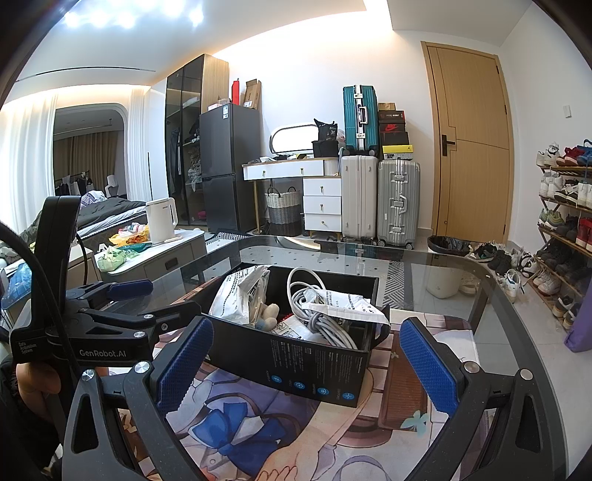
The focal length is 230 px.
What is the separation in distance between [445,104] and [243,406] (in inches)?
102.02

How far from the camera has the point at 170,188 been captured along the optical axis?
2662 millimetres

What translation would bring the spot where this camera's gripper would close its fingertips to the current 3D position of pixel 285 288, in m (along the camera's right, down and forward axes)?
(-0.031, 0.006, 0.168)

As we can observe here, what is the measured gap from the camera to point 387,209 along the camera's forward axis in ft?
5.755

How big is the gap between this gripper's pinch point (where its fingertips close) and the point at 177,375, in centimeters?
8.3

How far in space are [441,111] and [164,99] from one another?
354.0cm

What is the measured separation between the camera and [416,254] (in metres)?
0.531

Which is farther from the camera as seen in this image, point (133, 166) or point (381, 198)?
point (133, 166)

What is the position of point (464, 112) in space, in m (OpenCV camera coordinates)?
(1.569, -1.440, 1.512)

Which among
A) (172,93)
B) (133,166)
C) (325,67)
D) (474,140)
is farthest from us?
(133,166)

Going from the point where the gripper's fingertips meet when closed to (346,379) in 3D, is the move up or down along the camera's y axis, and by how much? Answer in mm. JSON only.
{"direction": "down", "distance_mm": 56}

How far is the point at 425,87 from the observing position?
156.5cm

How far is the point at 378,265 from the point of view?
1.692 ft

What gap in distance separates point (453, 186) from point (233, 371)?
2419 mm

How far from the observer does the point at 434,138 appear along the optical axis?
1.763 metres

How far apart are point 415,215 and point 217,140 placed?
2108 millimetres

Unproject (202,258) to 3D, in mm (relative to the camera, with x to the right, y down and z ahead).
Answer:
(-263, 5, 526)

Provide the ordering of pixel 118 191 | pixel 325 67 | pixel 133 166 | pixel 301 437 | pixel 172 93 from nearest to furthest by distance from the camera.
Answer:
1. pixel 301 437
2. pixel 325 67
3. pixel 172 93
4. pixel 133 166
5. pixel 118 191

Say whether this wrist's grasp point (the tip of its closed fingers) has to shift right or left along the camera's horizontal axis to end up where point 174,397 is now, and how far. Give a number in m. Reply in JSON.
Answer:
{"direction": "left", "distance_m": 0.045}

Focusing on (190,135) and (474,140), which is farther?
(190,135)

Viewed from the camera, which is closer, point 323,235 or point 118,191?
point 323,235

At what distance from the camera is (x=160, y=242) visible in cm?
101.2

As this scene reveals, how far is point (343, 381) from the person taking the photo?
0.502 ft

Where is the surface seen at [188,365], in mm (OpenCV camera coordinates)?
(-44, 40, 69)

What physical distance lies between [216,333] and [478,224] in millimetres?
2566

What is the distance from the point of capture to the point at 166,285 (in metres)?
0.392

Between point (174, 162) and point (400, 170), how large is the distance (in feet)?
9.059
